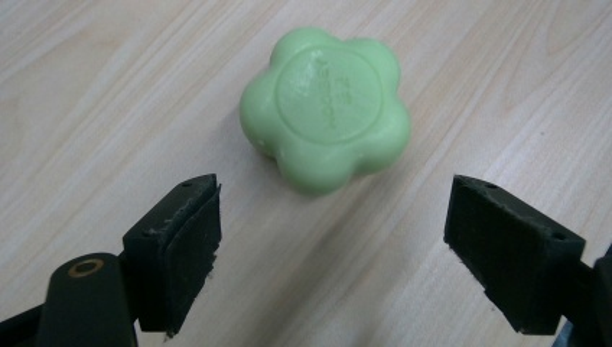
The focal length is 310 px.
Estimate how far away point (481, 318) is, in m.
0.130
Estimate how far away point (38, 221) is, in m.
0.136
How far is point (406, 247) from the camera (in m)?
0.136
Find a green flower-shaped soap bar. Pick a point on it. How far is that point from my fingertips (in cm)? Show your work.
Where the fingertips would meet: pixel (332, 194), depth ≈ 11.4 cm
Green flower-shaped soap bar: pixel (325, 119), depth ≈ 10.9 cm
Forward = object depth - fingertip depth = 10.9 - 11.4 = -0.5 cm
Right of the fingertips ≈ -0.3 cm
Down from the fingertips ≈ -2.6 cm
Straight-line distance = √(forward² + right² + down²) = √((-0.5)² + (-0.3)² + (-2.6)²) = 2.7 cm
